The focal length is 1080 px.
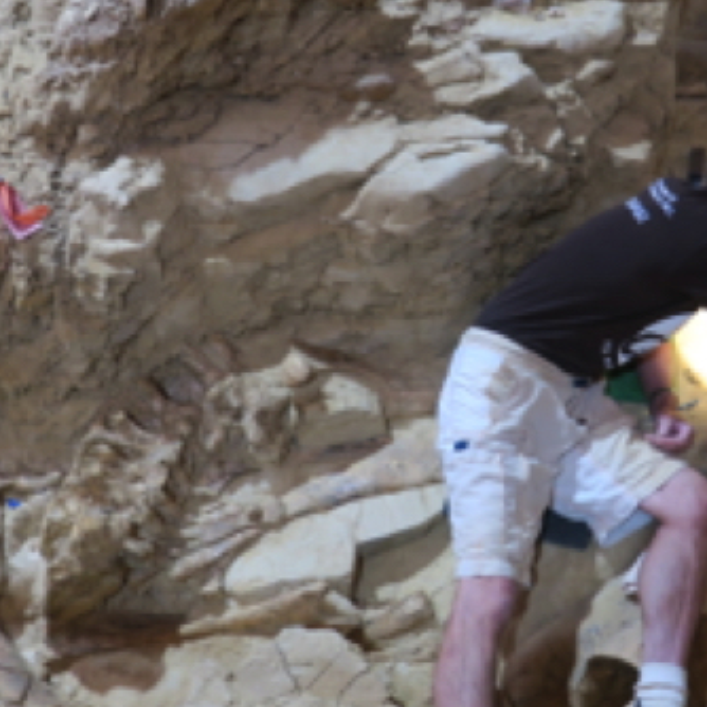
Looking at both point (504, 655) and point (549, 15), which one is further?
point (549, 15)

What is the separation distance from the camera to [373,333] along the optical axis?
3.81m

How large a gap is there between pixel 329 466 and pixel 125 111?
4.38 feet

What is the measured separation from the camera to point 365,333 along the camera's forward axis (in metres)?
3.81

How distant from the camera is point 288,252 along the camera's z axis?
11.9 feet

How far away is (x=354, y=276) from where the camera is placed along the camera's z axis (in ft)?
12.0

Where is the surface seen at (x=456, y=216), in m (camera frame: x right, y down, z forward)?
(0.34, -0.45, 3.51)

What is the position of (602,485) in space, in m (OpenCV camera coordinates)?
(0.74, 0.39, 3.18)

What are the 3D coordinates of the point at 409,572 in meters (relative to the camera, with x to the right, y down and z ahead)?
(0.18, 0.69, 3.48)

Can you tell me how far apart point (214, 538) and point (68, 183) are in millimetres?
1223

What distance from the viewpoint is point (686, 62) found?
439 centimetres

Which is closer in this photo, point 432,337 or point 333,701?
point 333,701

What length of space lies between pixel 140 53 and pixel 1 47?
2.50ft

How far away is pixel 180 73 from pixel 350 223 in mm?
735

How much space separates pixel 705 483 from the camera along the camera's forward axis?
3.12 metres

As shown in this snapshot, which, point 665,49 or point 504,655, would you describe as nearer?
point 504,655

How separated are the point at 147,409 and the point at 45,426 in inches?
14.7

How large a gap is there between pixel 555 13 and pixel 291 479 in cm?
194

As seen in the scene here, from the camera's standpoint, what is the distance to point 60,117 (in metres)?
3.52

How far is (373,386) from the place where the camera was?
3.77 m

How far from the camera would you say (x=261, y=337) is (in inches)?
150
